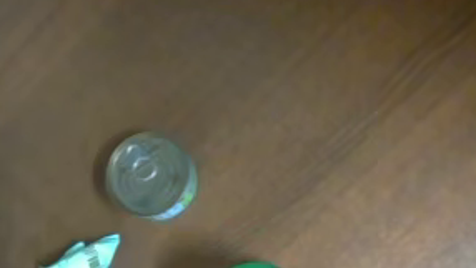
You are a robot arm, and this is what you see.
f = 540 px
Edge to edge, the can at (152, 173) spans 0.08 meters.
